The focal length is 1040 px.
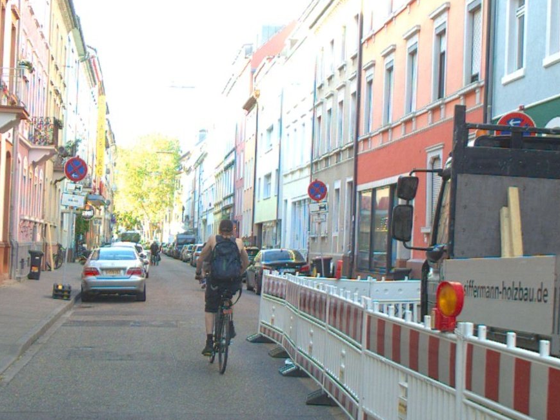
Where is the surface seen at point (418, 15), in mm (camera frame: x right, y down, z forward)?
(4047, -5491, 31646)

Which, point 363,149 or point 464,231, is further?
point 363,149

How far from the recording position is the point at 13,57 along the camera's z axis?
30.7m

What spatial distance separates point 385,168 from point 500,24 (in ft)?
35.3

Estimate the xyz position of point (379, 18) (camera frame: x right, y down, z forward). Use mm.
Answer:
(3373, -6250, 36522)

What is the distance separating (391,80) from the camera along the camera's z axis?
3500 centimetres

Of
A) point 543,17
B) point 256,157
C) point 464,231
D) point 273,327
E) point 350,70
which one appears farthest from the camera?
point 256,157

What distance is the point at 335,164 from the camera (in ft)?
141

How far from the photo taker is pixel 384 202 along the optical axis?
31.3 metres

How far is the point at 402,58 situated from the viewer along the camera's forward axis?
109ft

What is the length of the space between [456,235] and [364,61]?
2956 cm

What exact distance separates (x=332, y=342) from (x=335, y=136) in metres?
33.3

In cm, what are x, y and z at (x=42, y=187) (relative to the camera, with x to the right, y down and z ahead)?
(-956, -87, 4141)

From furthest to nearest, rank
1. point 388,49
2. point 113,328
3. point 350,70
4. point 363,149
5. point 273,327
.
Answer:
1. point 350,70
2. point 363,149
3. point 388,49
4. point 113,328
5. point 273,327

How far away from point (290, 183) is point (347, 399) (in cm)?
4657

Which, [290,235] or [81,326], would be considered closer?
[81,326]

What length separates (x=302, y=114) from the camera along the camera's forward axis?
170 ft

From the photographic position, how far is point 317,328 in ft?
37.2

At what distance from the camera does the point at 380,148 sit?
35.7 meters

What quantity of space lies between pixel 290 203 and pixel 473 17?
29.3m

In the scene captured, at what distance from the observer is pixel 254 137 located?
71939 mm

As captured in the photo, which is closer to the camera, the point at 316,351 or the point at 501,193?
the point at 501,193

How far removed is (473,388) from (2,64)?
947 inches
